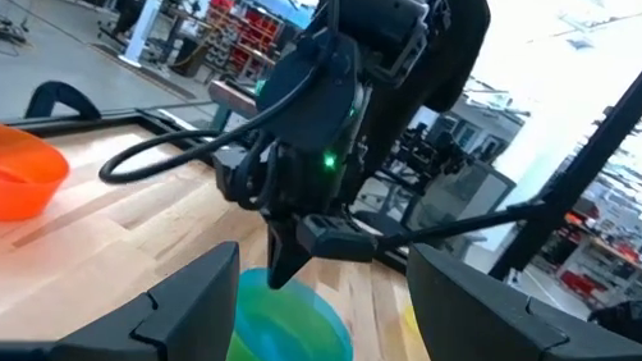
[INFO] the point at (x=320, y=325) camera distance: 0.39 m
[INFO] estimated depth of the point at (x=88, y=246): 0.38 m
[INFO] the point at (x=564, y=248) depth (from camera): 4.66 m
